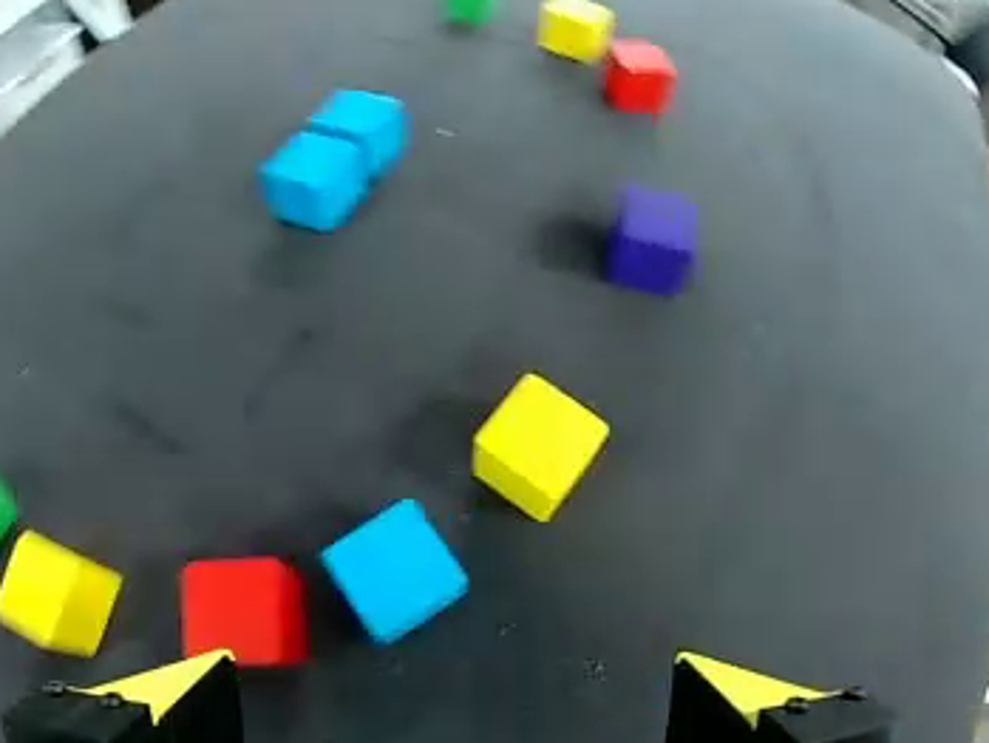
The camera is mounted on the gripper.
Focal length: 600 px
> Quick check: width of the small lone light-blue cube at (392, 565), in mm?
32 millimeters
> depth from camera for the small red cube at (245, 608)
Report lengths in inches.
6.2 inches
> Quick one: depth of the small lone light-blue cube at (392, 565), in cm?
16.3 centimeters
